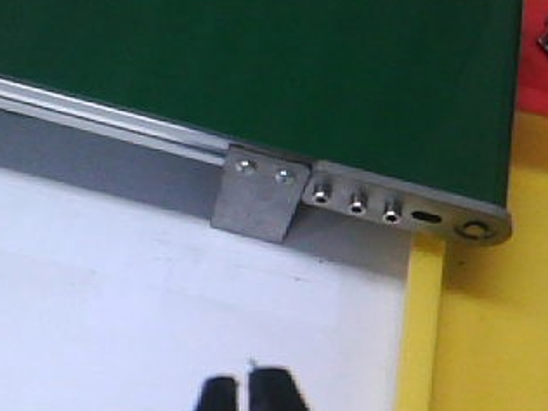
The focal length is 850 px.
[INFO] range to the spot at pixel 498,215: 33 centimetres
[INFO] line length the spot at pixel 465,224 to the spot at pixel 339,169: 5 centimetres
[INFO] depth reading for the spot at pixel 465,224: 33 centimetres
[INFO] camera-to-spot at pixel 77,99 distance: 32 centimetres
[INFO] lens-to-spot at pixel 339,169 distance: 32 centimetres
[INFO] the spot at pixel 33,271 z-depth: 36 centimetres
